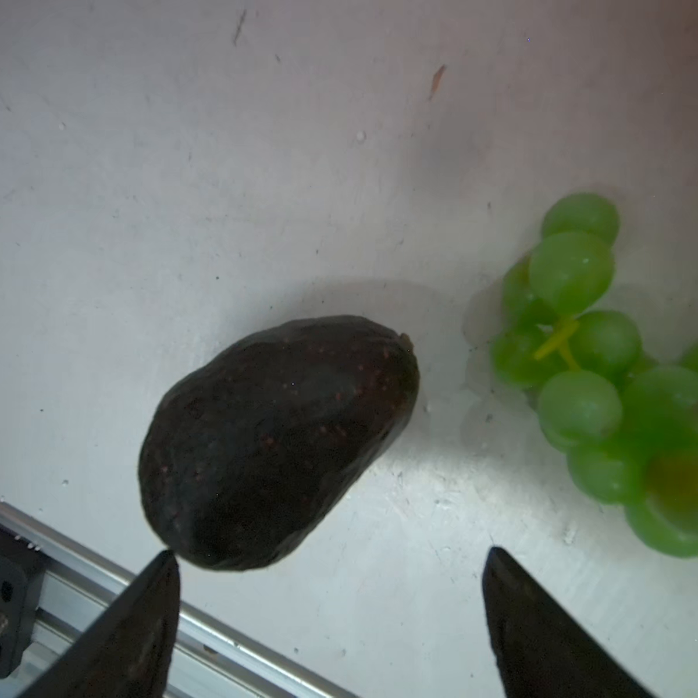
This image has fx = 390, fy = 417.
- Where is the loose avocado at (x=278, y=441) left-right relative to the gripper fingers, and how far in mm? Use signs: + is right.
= -13
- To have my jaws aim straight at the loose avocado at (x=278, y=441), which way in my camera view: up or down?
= up
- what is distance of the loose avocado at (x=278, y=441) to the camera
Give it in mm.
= 97
